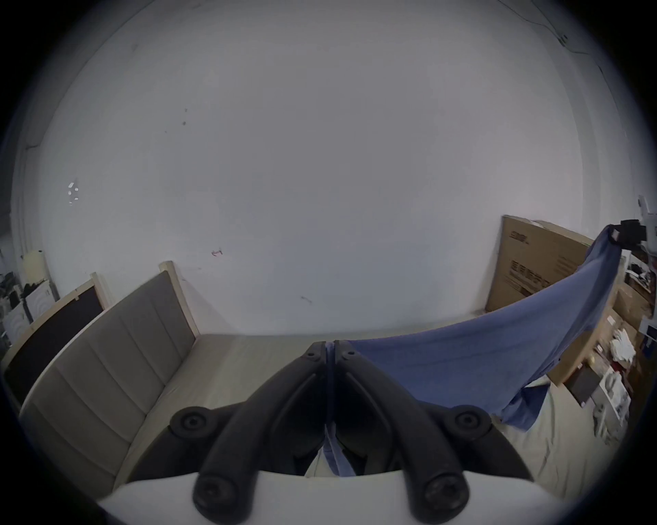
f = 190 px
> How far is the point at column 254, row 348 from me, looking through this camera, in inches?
Roughly 28.8in from the viewpoint.
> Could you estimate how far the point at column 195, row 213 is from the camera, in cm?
The depth is 63.4cm.
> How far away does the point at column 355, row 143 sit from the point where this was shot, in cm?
Somewhere near 57.0cm.
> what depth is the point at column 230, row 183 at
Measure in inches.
Its depth is about 23.8in.
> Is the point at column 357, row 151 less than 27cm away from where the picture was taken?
nope
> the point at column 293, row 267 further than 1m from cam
nope
